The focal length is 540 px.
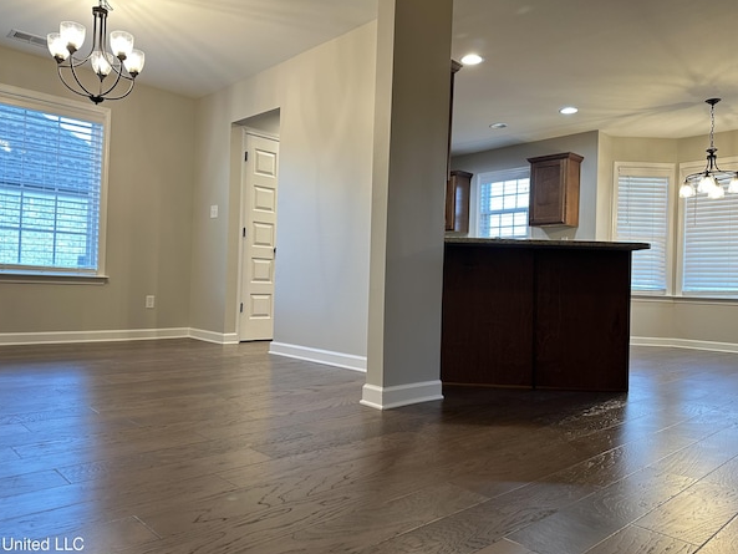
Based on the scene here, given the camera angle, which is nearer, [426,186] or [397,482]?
[397,482]

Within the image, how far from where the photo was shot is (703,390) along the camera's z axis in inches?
136

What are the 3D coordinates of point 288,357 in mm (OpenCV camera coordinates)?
(-636, 634, 4194)

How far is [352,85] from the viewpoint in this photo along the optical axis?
152 inches

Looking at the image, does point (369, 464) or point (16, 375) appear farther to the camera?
point (16, 375)

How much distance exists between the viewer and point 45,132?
4.58m

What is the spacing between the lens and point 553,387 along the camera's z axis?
338 cm

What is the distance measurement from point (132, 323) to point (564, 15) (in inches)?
175

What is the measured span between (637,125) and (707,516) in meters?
5.30

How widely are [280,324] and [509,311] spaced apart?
1.90m

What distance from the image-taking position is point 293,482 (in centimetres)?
163

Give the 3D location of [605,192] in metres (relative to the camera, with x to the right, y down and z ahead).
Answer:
(2.72, -0.98, 6.21)

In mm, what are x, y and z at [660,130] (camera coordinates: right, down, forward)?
(3235, -1633, 5994)

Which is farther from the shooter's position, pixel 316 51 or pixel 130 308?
pixel 130 308

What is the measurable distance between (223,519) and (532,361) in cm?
248

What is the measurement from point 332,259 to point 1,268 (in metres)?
2.78

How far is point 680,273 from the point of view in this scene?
6.26 metres

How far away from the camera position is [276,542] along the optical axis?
125 centimetres

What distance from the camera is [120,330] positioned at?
198 inches

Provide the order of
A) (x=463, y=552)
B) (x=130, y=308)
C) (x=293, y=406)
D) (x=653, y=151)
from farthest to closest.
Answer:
(x=653, y=151)
(x=130, y=308)
(x=293, y=406)
(x=463, y=552)

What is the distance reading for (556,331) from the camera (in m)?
3.39

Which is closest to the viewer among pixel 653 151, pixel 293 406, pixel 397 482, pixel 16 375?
pixel 397 482

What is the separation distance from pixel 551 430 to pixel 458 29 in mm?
2755
